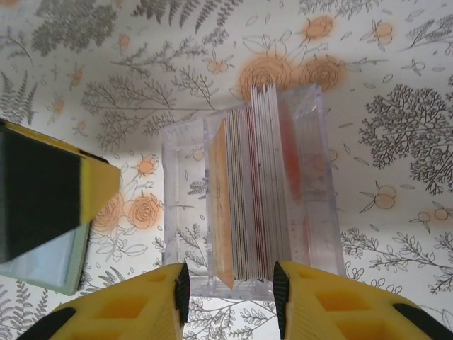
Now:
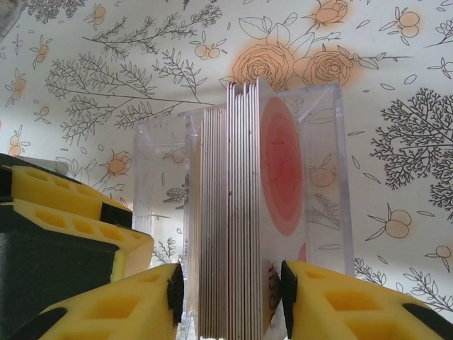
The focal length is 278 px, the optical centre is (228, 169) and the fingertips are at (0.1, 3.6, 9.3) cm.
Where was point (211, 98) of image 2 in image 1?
[223, 105]
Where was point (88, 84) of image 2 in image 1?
[118, 101]
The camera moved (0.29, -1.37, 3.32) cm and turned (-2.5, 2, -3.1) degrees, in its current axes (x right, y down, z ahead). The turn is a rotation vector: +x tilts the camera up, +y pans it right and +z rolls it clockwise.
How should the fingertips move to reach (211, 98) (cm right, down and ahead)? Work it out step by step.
Match in image 1: (223, 105)
Lens distortion: small
With the camera's turn undone = (223, 105) rotated by (2.5, -2, 3.1) degrees = (217, 92)
Shift in x = 217 − 211 = 6 px, too small to triangulate
Depth ≈ 18.6 cm
Right of the camera = (x − centre x) × depth ÷ focal length = (211 − 228) × 18.6 ÷ 278 = -1.1 cm
Down from the camera = (y − centre y) × depth ÷ focal length = (98 − 169) × 18.6 ÷ 278 = -4.8 cm
Offset = (right, down, depth) − fingertips = (-1.1, -4.8, 18.6) − (0.1, 3.6, 9.3) = (-1.2, -8.4, 9.3) cm
Would closing now pinch that exact spot? no
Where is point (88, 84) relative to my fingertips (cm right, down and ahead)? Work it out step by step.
Match in image 1: (118, 101)
Lens distortion: small
With the camera's turn undone = (118, 101) rotated by (2.5, -2, 3.1) degrees = (109, 81)
Shift in x = 109 − 88 = 21 px
Pixels from centre = 109 − 228 = -119 px
Depth = (focal length × move right − pixels from centre × move ahead) ÷ shift = (278 × 0.29 − (-119) × 3.32) ÷ 21 = (80.62 − (-395.08)) ÷ 21 = 475.7 ÷ 21 = 22.7 cm
Right of the camera ≈ -11.6 cm
Down from the camera ≈ -7.0 cm
Offset = (right, down, depth) − fingertips = (-11.6, -7.0, 22.7) − (0.1, 3.6, 9.3) = (-11.7, -10.6, 13.4) cm
Would closing now pinch that exact spot? no
